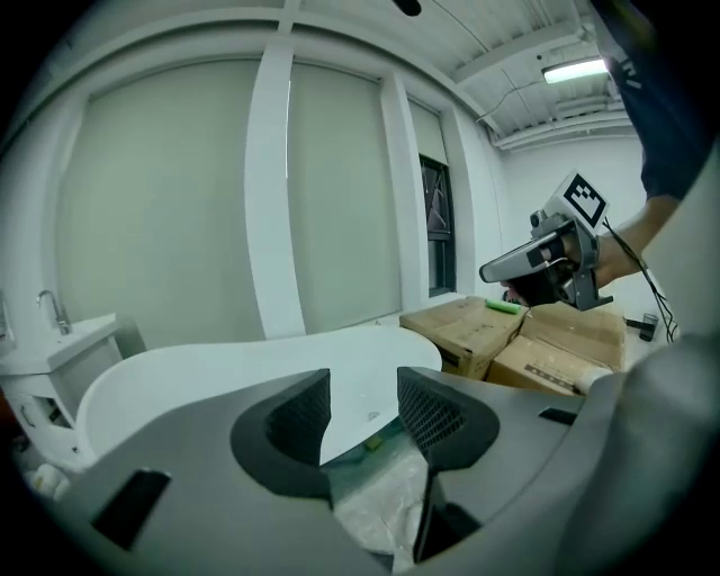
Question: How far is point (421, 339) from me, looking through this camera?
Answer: Approximately 69.6 centimetres.

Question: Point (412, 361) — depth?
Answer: Estimated at 64.1 centimetres.

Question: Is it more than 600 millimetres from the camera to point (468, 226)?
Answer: yes

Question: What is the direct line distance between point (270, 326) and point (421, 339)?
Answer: The distance is about 68.2 centimetres.

